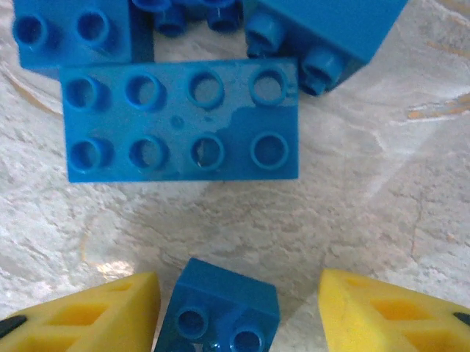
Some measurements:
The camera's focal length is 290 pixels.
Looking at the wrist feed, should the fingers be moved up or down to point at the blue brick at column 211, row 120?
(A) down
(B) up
B
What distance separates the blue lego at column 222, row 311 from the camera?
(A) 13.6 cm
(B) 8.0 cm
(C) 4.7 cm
B
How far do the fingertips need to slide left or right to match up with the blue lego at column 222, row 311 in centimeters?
0.5 cm left
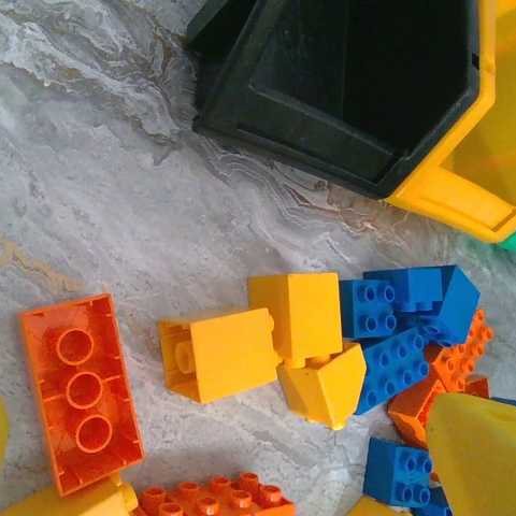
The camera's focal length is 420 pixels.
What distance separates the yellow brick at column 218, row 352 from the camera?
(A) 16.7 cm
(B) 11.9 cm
A
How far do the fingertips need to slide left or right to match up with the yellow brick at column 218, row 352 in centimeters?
0.1 cm right
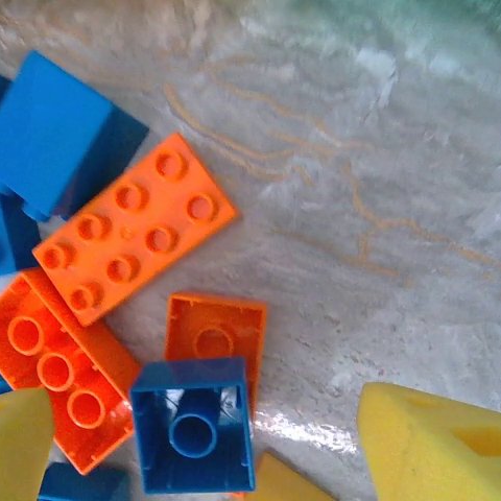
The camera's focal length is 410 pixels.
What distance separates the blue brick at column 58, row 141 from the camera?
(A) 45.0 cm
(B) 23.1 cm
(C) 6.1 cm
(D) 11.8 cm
D
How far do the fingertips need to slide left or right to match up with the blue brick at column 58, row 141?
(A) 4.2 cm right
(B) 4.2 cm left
B
